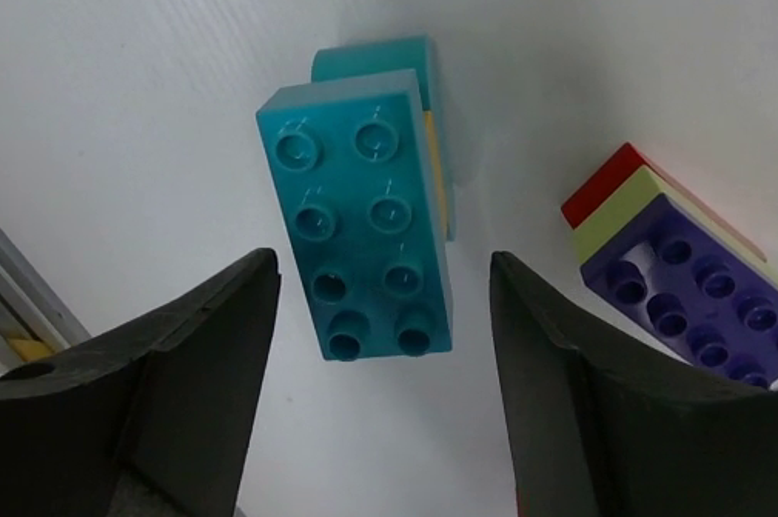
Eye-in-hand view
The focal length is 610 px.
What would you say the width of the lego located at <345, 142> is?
Maybe 3.1 cm.
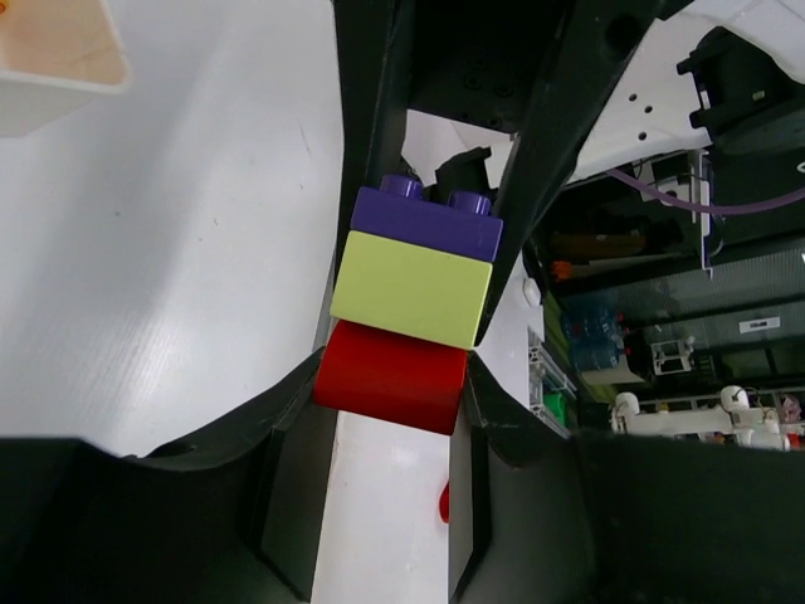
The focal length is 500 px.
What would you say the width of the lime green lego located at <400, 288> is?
Maybe 1.9 cm.
